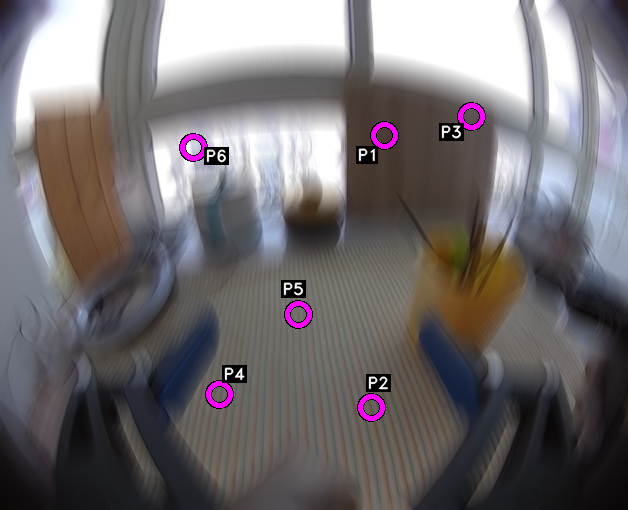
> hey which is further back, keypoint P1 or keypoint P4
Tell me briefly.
That's keypoint P1.
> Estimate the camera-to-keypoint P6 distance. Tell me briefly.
Approximately 59.3 centimetres.
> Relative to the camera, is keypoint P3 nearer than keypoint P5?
No.
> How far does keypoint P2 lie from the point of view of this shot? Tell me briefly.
I'd estimate 22.6 centimetres.
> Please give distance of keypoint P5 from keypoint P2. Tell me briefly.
My estimate is 18.2 centimetres.
